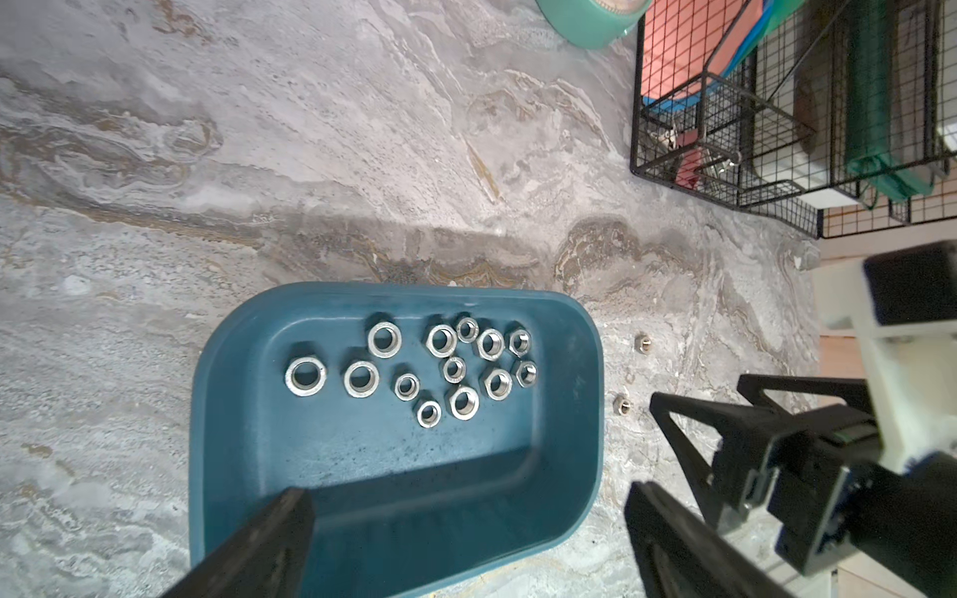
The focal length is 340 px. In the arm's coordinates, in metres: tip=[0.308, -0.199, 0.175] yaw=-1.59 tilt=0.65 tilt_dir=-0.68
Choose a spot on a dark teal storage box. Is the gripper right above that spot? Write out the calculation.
Dark teal storage box: pixel (436, 503)
Spot straight below the gripper: (377, 391)
Error right in the picture: about 0.045 m
Error up in the picture: about -0.084 m
Picture right, in the arm's axes = (cos(yaw), sin(yaw)) = (cos(-1.59), sin(-1.59)) = (-0.019, -1.000)
Picture up, in the arm's axes = (-sin(yaw), cos(yaw)) = (1.000, -0.019)
Move = error right * picture right + error up * picture up = 0.045 * (-0.019, -1.000) + (-0.084) * (1.000, -0.019) = (-0.085, -0.043) m
Target = tip + move = (0.308, -0.199) + (-0.085, -0.043) = (0.223, -0.242) m
Distance to move = sqrt((-0.085)^2 + (-0.043)^2) = 0.095 m
Lined up (within 0.02 m)? 0.095 >= 0.02, so no
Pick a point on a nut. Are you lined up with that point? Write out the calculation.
Nut: pixel (307, 372)
Spot straight below the gripper: (377, 391)
Error right in the picture: about -0.043 m
Error up in the picture: about 0.013 m
Picture right, in the arm's axes = (cos(yaw), sin(yaw)) = (cos(-1.59), sin(-1.59)) = (-0.019, -1.000)
Picture up, in the arm's axes = (-sin(yaw), cos(yaw)) = (1.000, -0.019)
Move = error right * picture right + error up * picture up = -0.043 * (-0.019, -1.000) + 0.013 * (1.000, -0.019) = (0.014, 0.043) m
Target = tip + move = (0.308, -0.199) + (0.014, 0.043) = (0.322, -0.156) m
Distance to move = sqrt(0.014^2 + 0.043^2) = 0.045 m
Lined up (within 0.02 m)? 0.045 >= 0.02, so no
